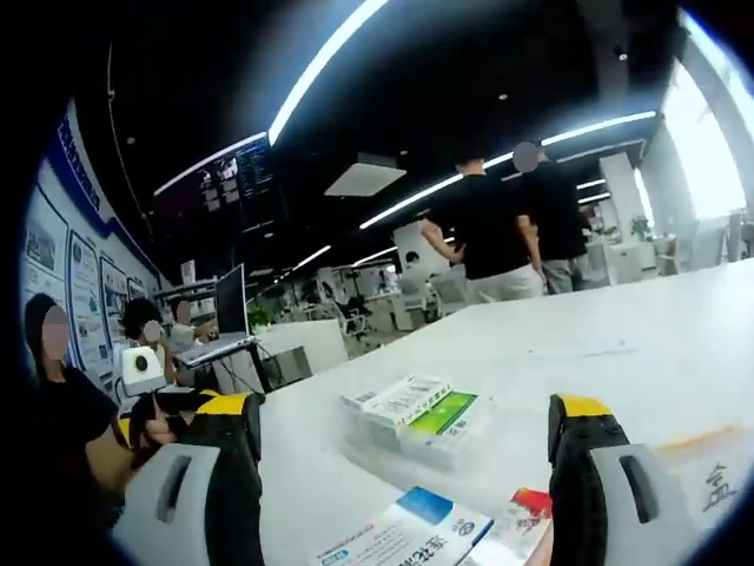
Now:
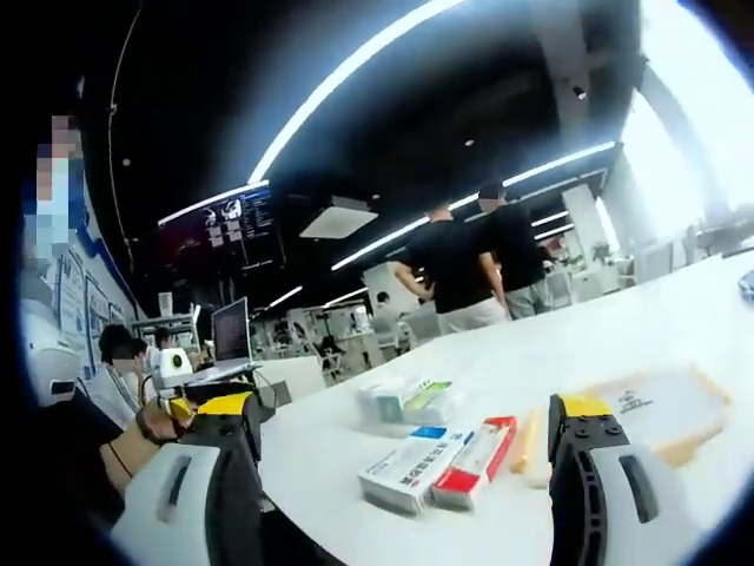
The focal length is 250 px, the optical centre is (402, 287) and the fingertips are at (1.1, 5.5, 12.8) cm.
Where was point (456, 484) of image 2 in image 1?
out of view
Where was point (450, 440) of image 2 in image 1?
[452, 534]
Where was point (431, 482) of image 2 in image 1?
out of view
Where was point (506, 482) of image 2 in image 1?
out of view
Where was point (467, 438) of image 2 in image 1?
[480, 533]
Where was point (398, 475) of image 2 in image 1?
out of view
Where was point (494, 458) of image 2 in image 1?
out of view
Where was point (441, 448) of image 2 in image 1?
[433, 549]
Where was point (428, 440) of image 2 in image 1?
[419, 523]
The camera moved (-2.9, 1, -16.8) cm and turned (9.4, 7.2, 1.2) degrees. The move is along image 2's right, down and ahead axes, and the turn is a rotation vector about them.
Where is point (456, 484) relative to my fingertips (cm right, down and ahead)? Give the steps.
Same point in image 1: out of view, so can't triangulate
Depth by eye ≈ 17.2 cm
Right of the camera ≈ 5.0 cm
Down from the camera ≈ 18.0 cm
Offset = (right, down, depth) - fingertips = (5.0, 18.0, 17.2) - (1.1, 5.5, 12.8) = (3.9, 12.5, 4.4) cm
Would the fingertips close on that exact spot? no
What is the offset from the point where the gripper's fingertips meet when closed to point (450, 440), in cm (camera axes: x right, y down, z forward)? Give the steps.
Same point in image 1: (452, 534)
Lens distortion: too large to triangulate
Depth by eye ≈ 25.2 cm
Right of the camera ≈ 5.7 cm
Down from the camera ≈ 18.1 cm
Offset = (right, down, depth) - fingertips = (5.7, 18.1, 25.2) - (1.1, 5.5, 12.8) = (4.6, 12.6, 12.4) cm
Would the fingertips close on that exact spot? no
